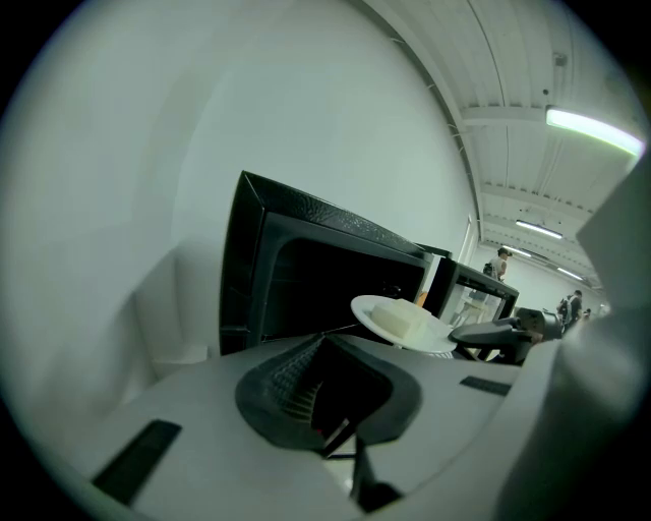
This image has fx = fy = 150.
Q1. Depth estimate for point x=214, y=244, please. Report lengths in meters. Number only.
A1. 0.454

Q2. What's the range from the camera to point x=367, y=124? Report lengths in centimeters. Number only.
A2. 62.2

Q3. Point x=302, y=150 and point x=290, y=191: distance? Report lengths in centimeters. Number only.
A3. 56.7

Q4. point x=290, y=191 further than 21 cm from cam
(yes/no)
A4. no

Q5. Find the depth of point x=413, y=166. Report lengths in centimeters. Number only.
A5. 89.6

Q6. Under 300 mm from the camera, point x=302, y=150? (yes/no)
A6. no

